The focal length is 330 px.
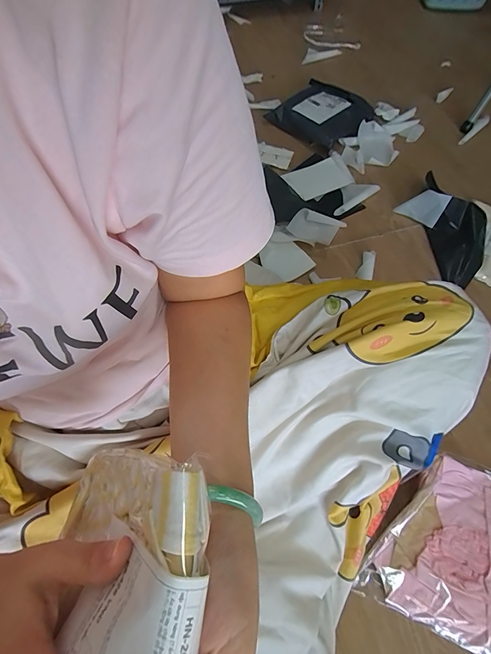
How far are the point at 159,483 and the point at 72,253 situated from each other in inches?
5.00

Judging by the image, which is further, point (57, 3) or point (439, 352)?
point (439, 352)

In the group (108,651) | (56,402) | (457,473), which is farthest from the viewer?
(457,473)

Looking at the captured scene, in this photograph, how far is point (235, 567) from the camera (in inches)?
7.16

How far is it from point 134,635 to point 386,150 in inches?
41.20

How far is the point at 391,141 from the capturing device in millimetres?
912

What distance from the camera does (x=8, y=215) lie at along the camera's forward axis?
15.1 cm

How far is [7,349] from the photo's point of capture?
217mm

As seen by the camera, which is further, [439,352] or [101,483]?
[439,352]

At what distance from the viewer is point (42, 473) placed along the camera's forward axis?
0.345m

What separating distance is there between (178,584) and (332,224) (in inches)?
29.65

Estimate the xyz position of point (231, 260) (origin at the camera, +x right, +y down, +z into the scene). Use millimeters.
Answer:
(-11, -49, 241)

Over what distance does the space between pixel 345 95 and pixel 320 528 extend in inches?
42.70

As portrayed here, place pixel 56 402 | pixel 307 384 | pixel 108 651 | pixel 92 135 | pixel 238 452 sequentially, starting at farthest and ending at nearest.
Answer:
pixel 307 384 → pixel 56 402 → pixel 238 452 → pixel 108 651 → pixel 92 135

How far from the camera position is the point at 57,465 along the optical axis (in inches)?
13.85

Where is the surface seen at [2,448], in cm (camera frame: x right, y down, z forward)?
(-23.4, 11.7, 31.4)

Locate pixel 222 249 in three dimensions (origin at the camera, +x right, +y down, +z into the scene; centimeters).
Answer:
(-1.6, -5.4, 22.8)

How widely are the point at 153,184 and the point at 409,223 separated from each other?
0.797 metres

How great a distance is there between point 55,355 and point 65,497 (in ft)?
0.665

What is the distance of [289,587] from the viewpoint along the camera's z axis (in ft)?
1.334

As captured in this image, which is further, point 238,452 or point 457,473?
point 457,473

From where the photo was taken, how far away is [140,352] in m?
0.341

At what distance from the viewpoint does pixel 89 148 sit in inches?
5.22
